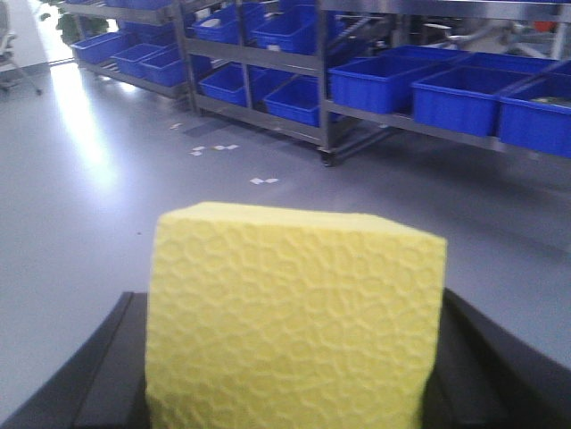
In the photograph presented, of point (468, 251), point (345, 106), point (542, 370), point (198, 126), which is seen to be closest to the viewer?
point (542, 370)

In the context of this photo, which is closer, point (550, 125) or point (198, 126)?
point (550, 125)

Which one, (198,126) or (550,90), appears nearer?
(550,90)

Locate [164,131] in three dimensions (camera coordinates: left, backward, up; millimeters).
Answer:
(854, -3142, 482)

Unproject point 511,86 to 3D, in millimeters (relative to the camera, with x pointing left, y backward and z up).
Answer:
(-920, -1796, 459)

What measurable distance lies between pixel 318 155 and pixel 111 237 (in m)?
1.23

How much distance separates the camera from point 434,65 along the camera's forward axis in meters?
2.19

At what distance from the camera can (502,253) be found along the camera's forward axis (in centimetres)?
171.1

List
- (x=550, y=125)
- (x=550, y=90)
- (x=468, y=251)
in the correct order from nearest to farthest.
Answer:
1. (x=550, y=125)
2. (x=468, y=251)
3. (x=550, y=90)

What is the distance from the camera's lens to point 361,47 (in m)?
2.53

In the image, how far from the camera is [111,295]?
1.67 metres

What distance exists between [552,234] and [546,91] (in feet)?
1.98

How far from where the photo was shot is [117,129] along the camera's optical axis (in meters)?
3.27

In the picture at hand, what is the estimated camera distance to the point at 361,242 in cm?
8.4

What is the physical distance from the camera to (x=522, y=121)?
5.360ft

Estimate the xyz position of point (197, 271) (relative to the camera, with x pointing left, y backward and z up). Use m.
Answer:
(0.016, -0.083, -0.014)

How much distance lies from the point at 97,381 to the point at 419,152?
259.8 centimetres

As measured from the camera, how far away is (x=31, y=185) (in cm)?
256.1

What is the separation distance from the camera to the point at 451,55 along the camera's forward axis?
230.2 centimetres

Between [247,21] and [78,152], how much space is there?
4.615 ft

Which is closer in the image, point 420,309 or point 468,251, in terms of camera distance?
point 420,309

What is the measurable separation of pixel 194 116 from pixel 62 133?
3.196 ft
